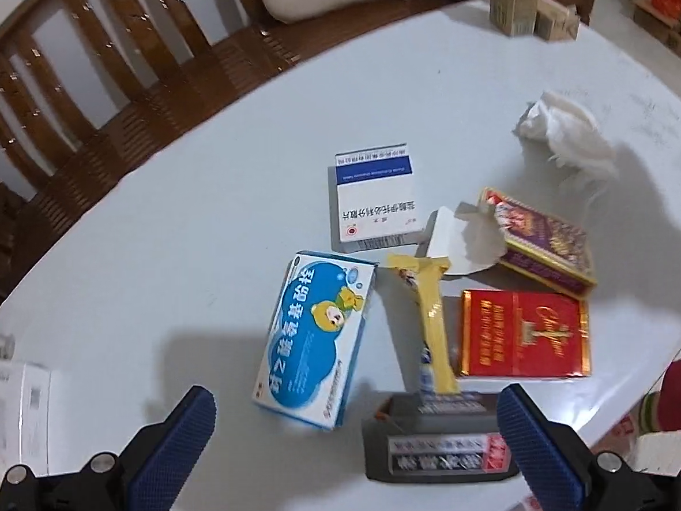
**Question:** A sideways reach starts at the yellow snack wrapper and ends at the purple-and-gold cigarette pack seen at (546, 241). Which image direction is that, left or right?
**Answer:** right

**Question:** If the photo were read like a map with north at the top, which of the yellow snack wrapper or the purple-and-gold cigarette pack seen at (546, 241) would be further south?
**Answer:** the yellow snack wrapper

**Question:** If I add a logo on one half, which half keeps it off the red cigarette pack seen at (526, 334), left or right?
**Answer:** left

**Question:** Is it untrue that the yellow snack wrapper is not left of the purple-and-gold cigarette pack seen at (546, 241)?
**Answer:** yes

